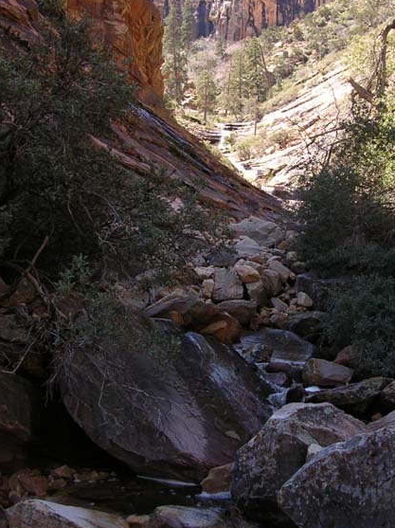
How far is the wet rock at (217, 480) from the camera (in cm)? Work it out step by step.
Edge pixels: (201, 482), (231, 482)
True size ~ 23.8 cm
Apparent size = 231 - 201 = 30 px
Focal length ~ 600 px
Depth = focal length * true size / apparent size = 600 * 23.8 / 30 = 476.0 cm
